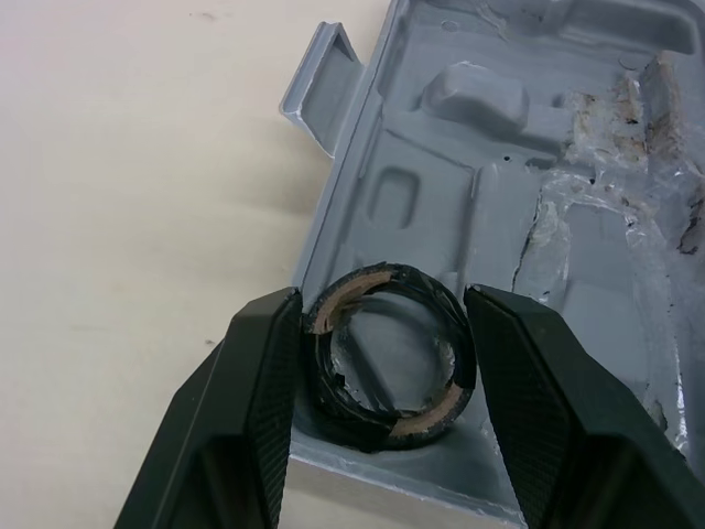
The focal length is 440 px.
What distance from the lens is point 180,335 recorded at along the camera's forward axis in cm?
13.3

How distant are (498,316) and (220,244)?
0.312 feet

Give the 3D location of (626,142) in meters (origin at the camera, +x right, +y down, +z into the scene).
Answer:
(0.096, -0.043, 0.151)

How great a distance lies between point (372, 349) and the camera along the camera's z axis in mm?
114

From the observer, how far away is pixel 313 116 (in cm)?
12.6

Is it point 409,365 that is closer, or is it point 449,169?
point 409,365

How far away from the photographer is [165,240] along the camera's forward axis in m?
0.147

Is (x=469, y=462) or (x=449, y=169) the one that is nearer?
(x=469, y=462)

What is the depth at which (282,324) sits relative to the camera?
8.9 cm

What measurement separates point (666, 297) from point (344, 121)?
0.110 meters

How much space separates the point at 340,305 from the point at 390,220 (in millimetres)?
36

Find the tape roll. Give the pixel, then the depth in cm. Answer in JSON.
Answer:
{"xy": [350, 399], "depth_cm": 9.9}

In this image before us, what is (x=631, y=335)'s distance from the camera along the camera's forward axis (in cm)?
12.0

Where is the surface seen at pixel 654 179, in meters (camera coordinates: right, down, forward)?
(0.101, -0.028, 0.143)

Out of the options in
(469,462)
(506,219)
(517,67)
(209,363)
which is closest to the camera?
(209,363)

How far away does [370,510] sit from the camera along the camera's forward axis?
0.108 m

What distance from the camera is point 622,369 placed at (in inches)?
4.56

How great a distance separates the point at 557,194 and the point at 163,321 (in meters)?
0.134
